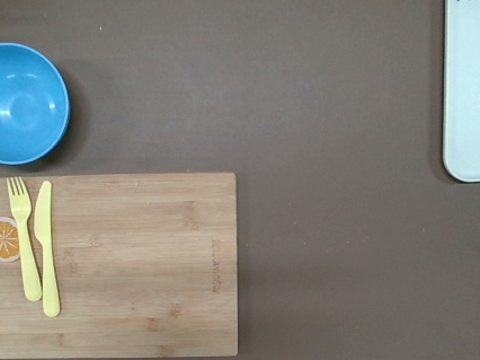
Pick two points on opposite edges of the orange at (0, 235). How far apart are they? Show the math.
Actual size ≈ 5.7 cm
Opposite edges: (0, 217), (0, 261)
Size in pixels = 261 - 217 = 44 px
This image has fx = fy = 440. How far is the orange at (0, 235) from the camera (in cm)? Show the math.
Depth = focal length · actual size / size in pixels = 440 · 5.7 / 44 = 57.0 cm
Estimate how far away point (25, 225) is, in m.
0.549
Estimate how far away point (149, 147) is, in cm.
55.2
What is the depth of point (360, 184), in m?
0.555
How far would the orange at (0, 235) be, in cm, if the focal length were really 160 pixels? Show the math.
Depth = focal length · actual size / size in pixels = 160 · 5.7 / 44 = 20.7 cm
